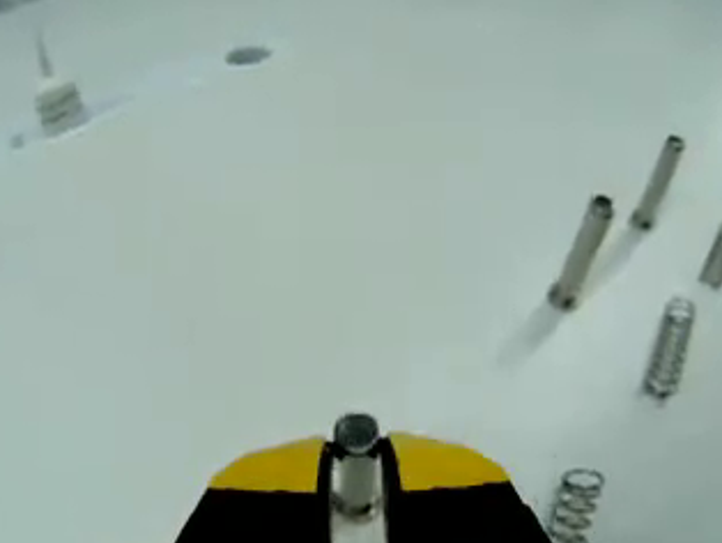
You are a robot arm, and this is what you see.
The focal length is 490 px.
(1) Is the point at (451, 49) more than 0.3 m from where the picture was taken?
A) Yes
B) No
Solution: A
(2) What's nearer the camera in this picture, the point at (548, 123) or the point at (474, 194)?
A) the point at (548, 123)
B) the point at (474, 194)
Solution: B
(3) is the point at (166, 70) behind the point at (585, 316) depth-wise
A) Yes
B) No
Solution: A
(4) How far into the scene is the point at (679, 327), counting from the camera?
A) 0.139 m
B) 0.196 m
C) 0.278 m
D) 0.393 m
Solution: B
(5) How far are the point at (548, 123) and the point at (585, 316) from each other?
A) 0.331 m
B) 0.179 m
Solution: B
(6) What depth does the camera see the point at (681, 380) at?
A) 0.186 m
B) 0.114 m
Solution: A
